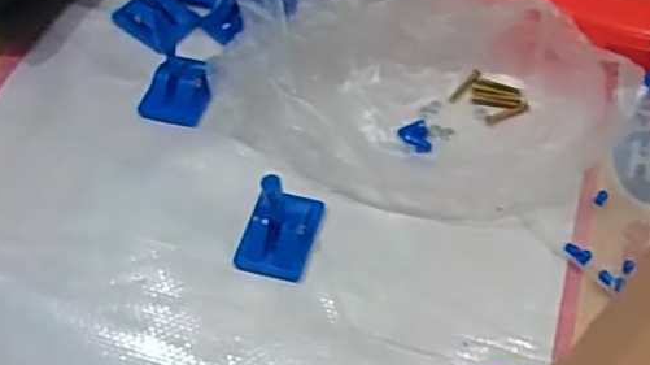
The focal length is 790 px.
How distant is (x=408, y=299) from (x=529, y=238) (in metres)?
0.069

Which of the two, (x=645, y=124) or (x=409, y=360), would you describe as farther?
(x=645, y=124)

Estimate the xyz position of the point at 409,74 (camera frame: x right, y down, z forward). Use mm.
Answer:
(49, -61, 445)

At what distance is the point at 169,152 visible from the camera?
0.441 metres

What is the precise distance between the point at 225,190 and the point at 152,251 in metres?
0.047

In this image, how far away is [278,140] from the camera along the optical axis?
1.369 ft

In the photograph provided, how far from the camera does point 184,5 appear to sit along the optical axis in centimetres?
48.8

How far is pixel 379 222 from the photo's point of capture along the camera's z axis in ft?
1.312

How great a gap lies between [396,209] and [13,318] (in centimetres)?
18.5

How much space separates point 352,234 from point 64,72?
0.201m

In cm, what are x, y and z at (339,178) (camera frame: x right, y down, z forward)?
(0.8, -0.2, 40.3)

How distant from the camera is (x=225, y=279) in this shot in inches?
15.48

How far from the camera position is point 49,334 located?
1.260 feet

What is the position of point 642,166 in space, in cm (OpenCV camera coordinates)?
(16.9, -0.8, 40.3)

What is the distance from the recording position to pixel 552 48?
0.426 m

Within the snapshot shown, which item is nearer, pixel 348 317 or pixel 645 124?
pixel 348 317

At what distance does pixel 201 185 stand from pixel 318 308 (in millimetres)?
96

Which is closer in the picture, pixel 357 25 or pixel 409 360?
pixel 409 360

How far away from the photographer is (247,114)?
0.424 metres

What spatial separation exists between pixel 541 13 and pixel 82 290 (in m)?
0.271

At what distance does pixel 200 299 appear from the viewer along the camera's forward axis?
0.390m
